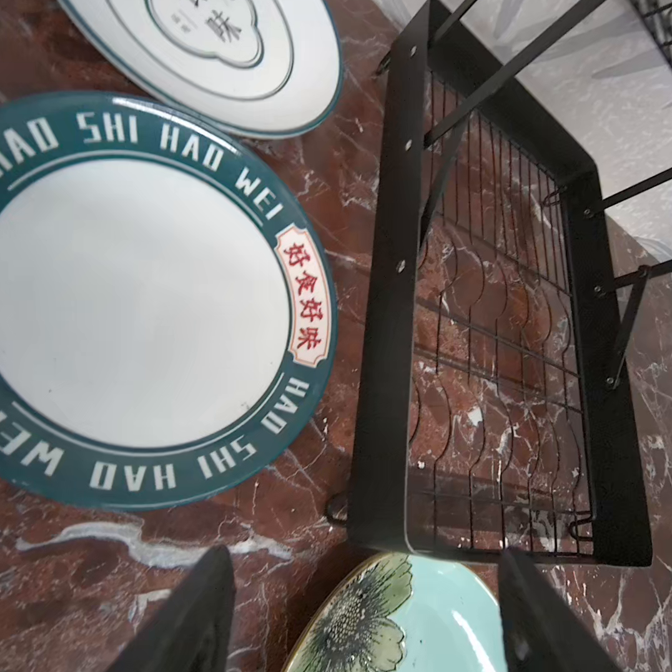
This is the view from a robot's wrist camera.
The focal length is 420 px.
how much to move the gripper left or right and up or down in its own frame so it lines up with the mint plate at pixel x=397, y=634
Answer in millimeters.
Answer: 17 mm right, 184 mm down
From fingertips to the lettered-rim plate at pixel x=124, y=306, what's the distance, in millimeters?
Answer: 184 mm
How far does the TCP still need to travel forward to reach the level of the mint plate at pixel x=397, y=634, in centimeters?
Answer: 9.0 cm
